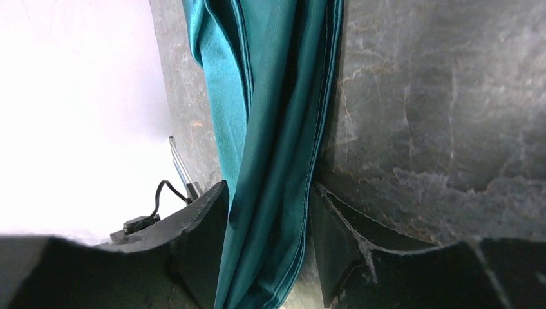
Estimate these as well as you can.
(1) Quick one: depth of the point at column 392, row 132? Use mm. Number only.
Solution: 99
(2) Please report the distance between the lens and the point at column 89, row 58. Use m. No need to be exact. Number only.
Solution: 0.57
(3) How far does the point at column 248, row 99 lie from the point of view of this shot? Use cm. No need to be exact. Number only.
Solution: 20
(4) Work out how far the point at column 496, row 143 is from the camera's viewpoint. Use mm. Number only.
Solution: 71
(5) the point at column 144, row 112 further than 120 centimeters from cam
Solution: No.
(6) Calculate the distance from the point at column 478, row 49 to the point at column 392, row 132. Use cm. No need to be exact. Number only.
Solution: 4
